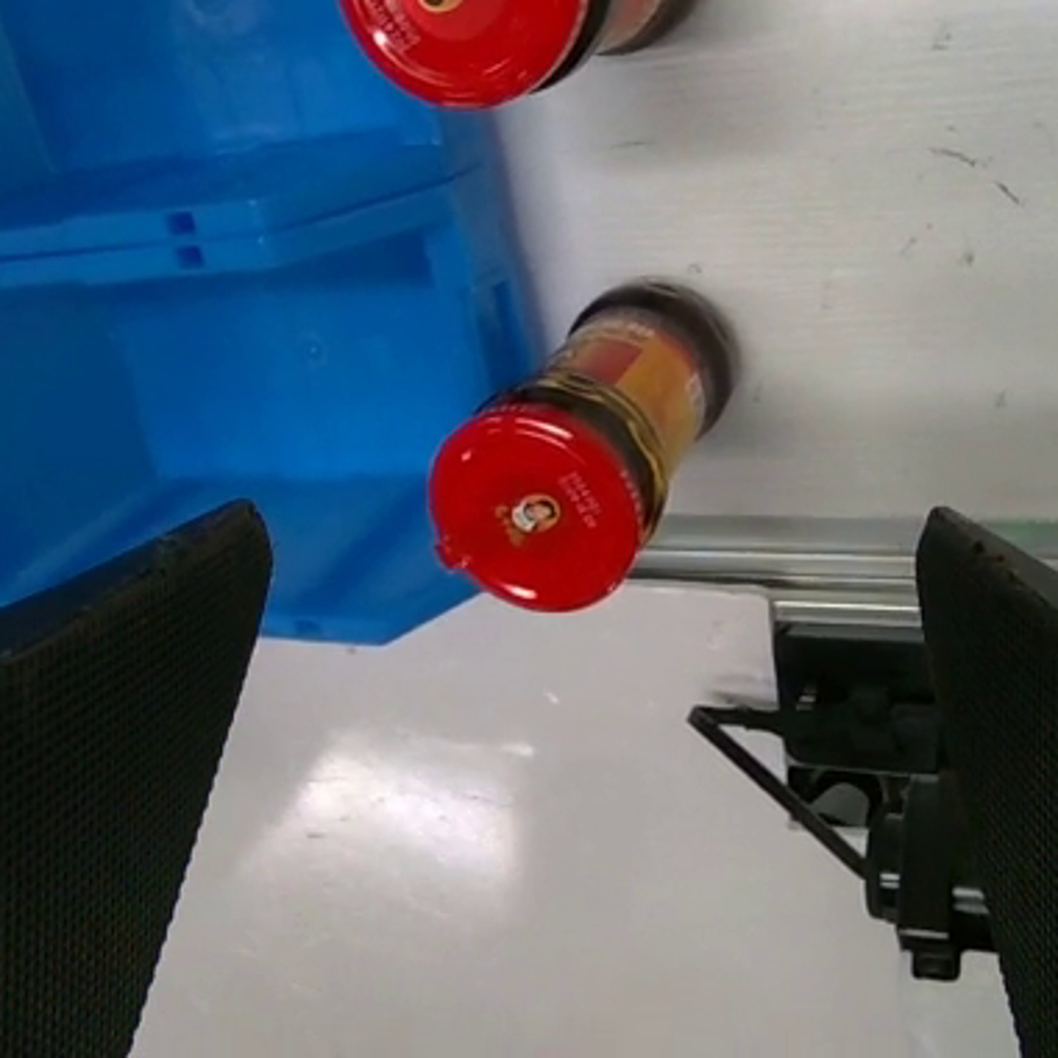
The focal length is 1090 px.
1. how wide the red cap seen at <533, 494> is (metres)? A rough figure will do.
Close to 0.06 m.
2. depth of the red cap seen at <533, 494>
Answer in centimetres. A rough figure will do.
Depth: 31 cm.
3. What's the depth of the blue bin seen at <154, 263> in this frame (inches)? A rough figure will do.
That's 14 in.
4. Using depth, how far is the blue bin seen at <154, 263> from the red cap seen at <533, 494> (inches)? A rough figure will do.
Looks like 6 in.
